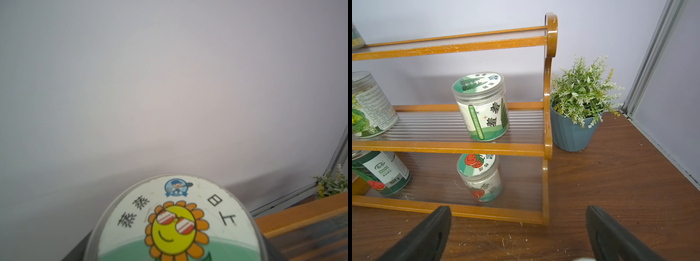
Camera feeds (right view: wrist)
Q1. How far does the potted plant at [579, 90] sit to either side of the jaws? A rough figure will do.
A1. 15 centimeters to the right

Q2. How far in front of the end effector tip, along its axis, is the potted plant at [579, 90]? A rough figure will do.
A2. 27 centimeters

